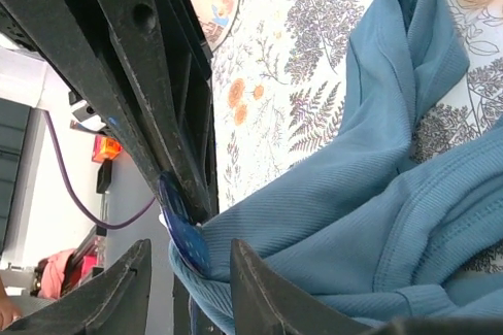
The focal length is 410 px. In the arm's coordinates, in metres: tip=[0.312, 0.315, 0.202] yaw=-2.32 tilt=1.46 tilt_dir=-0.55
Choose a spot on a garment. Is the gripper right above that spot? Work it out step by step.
Garment: at (371, 230)
Spot straight below the gripper: (421, 290)
Gap right in the image ≈ 0.000 m
Gap up in the image ≈ 0.028 m
Image right, in the arm's axes = (cos(yaw), sin(yaw)) = (cos(-2.32), sin(-2.32)) = (-0.681, -0.732)
Image up, in the arm's axes = (-sin(yaw), cos(yaw)) = (0.732, -0.681)
Move = gap right * image right + gap up * image up = 0.000 * (-0.681, -0.732) + 0.028 * (0.732, -0.681) = (0.020, -0.019) m
Goal = tip + move = (0.312, 0.315) + (0.020, -0.019) = (0.332, 0.296) m
Distance to move = sqrt(0.020^2 + (-0.019)^2) = 0.028 m
Lined up (within 0.02 m)? 0.028 >= 0.02, so no
